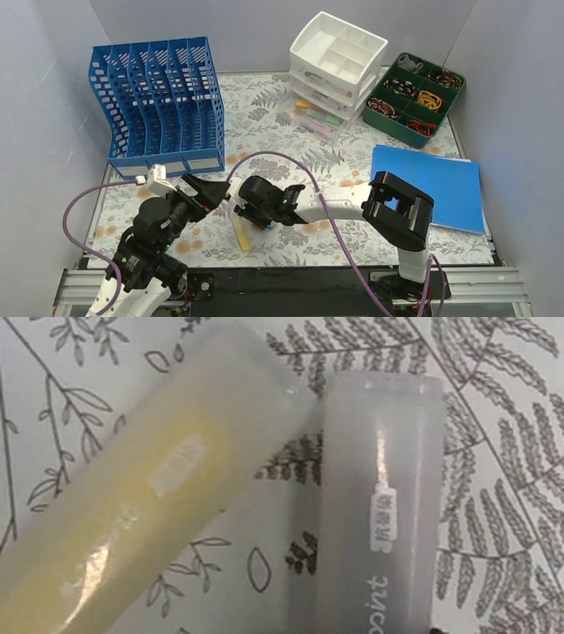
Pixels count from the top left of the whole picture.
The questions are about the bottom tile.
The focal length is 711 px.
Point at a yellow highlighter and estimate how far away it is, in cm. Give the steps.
Position in the image: (87, 582)
Edges: (22, 534), (113, 622)
Size in the image = √((113 − 22)² + (622 − 534)²) = 127 px
Physical size ≈ 2.3 cm
Depth = focal length × physical size / size in the image = 711 × 2.3 / 127 = 12.9 cm
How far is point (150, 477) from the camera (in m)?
0.128
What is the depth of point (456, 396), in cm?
14.6
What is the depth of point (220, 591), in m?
0.149
